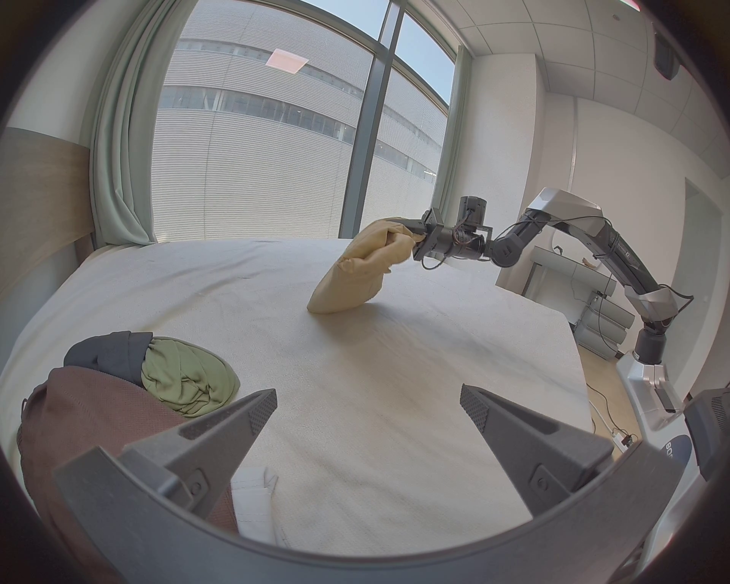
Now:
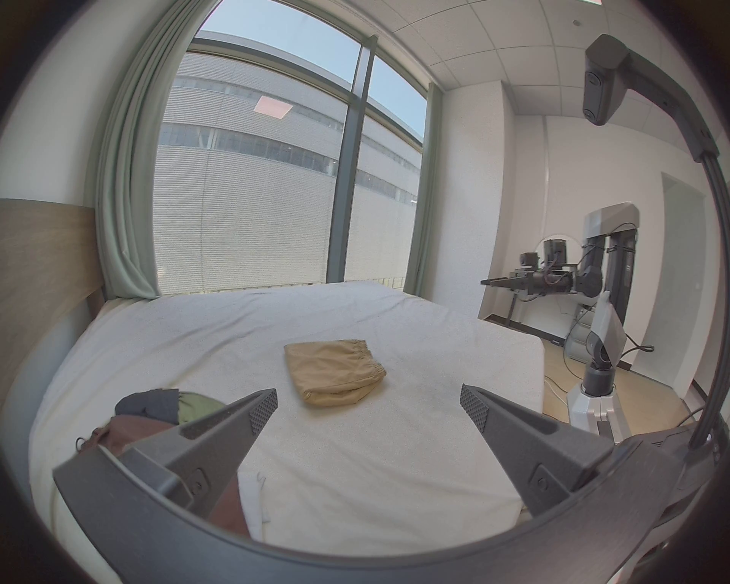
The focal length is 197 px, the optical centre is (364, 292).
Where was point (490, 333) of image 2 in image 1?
[519, 301]
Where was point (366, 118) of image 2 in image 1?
[393, 71]
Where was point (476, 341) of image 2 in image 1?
[509, 307]
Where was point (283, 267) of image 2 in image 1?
[293, 219]
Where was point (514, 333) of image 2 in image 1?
[540, 306]
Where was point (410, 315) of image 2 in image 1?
[435, 275]
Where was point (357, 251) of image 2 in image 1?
[373, 209]
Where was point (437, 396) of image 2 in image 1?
[490, 356]
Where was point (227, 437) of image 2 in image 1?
on the gripper
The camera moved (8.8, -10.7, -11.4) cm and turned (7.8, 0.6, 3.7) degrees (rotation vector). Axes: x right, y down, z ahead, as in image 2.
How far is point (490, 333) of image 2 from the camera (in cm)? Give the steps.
Match in image 1: (519, 301)
Lens distortion: too large to triangulate
Depth ≈ 92.4 cm
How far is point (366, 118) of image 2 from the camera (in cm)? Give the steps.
Match in image 1: (393, 71)
Lens distortion: too large to triangulate
Depth ≈ 147.5 cm
